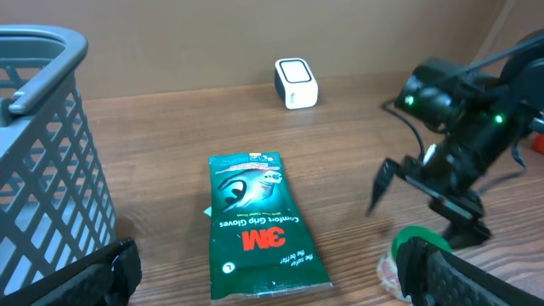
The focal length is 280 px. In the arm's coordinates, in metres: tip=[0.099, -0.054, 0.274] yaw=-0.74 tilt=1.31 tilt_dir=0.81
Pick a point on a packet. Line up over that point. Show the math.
Packet: pixel (265, 260)
Where the gripper would land: below the image
Error right in the image ≈ 0.005 m
Error up in the image ≈ 0.119 m
Image right, in the arm's axes = (cos(yaw), sin(yaw)) = (cos(-0.74), sin(-0.74)) = (0.738, -0.674)
Image up, in the arm's axes = (-sin(yaw), cos(yaw)) = (0.674, 0.738)
Move = error right × image right + error up × image up = 0.005 × (0.738, -0.674) + 0.119 × (0.674, 0.738) = (0.084, 0.084) m
Goal = tip + move = (0.099, -0.054) + (0.084, 0.084) = (0.183, 0.030) m
Distance to move = √(0.084² + 0.084²) = 0.119 m
Lined up to begin with (within 0.02 m)? 0.119 ≥ 0.02, so no
